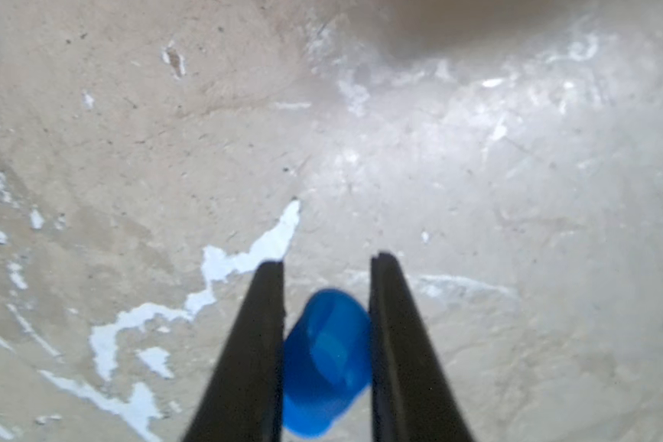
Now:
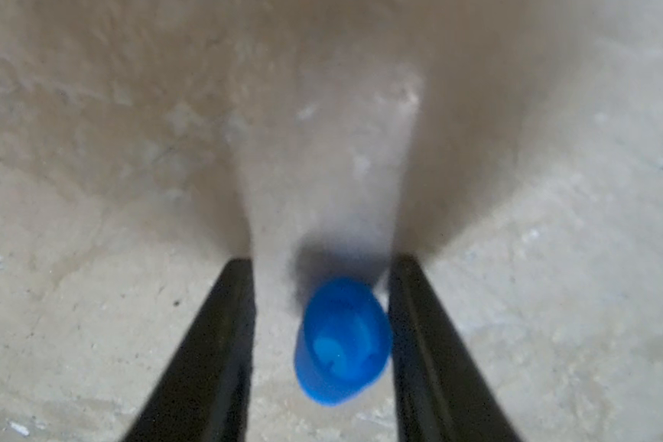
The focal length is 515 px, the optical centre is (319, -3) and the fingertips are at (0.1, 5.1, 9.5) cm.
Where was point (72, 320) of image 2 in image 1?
[189, 145]
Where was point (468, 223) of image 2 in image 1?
[535, 205]
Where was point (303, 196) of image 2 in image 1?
[443, 134]
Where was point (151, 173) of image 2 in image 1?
[356, 69]
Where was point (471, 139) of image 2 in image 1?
[576, 151]
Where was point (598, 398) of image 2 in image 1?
[527, 388]
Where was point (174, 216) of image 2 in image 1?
[345, 105]
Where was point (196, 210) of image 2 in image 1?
[364, 109]
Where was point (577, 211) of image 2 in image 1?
[606, 230]
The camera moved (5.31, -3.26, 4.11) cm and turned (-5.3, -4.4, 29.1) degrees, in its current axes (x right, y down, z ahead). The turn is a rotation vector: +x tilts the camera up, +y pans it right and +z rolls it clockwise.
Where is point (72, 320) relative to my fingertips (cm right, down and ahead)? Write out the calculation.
In image 1: (189, 145)
Lens distortion: small
Without the rotation = (189, 145) rotated by (5.3, 4.4, -29.1) degrees = (305, 128)
Disparity in x = 305 - 72 = 233 px
Pixels from centre = 305 - 319 = -14 px
Depth = (focal length * move right - pixels from centre * move ahead) / disparity = (515 * 5.31 - (-14) * 4.11) / 233 = (2734.65 - (-57.54)) / 233 = 2792.19 / 233 = 12.0 cm
Right of the camera ≈ -5.8 cm
Down from the camera ≈ 7.0 cm
Offset = (right, down, depth) - fingertips = (-5.8, 7.0, 12.0) - (0.1, 5.1, 9.5) = (-5.9, 1.9, 2.5) cm
Would closing now pinch that exact spot? no
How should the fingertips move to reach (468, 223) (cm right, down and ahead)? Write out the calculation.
In image 1: (535, 205)
Lens distortion: small
Without the rotation = (535, 205) rotated by (5.3, 4.4, -29.1) degrees = (641, 19)
Disparity in y = 19 - 223 = -204 px
Pixels from centre = 19 - (-3) = 22 px
Depth = (focal length * move down - pixels from centre * move ahead) / disparity = (515 * (-3.26) - 22 * 4.11) / (-204) = (-1678.9 - 90.42) / (-204) = -1769.32 / (-204) = 8.7 cm
Right of the camera ≈ 2.5 cm
Down from the camera ≈ 3.6 cm
Offset = (right, down, depth) - fingertips = (2.5, 3.6, 8.7) - (0.1, 5.1, 9.5) = (2.4, -1.5, -0.8) cm
Would closing now pinch that exact spot? maybe
